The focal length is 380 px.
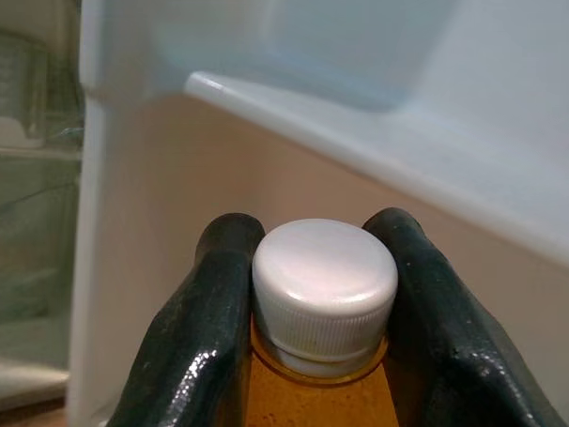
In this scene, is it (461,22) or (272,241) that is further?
(461,22)

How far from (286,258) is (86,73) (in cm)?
8.8

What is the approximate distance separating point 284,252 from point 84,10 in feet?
0.300

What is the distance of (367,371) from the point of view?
70mm

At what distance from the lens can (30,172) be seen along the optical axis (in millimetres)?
327

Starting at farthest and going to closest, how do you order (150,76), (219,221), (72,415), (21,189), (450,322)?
1. (21,189)
2. (72,415)
3. (150,76)
4. (219,221)
5. (450,322)

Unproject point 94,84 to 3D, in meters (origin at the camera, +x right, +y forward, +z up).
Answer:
(-0.058, 0.113, 0.039)

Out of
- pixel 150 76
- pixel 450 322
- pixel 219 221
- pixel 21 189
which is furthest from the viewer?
pixel 21 189

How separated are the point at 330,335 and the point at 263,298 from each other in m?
0.013

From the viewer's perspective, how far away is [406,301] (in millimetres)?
67

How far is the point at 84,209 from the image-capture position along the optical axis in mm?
137

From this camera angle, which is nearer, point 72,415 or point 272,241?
point 272,241

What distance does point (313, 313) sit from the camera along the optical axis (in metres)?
0.062

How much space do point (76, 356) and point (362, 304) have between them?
16.9cm

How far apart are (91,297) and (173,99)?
91 mm

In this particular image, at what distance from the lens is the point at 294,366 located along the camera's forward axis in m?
0.068

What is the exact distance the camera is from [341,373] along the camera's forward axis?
0.224 feet

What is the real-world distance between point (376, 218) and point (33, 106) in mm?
359

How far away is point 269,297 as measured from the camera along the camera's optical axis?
0.214 feet

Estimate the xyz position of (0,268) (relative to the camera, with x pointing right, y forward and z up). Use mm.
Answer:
(-286, 374, -56)

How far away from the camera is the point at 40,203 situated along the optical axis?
13.72 inches

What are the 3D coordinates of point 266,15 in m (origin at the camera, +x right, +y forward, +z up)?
(-0.007, 0.145, 0.077)

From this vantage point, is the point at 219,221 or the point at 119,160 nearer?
the point at 219,221
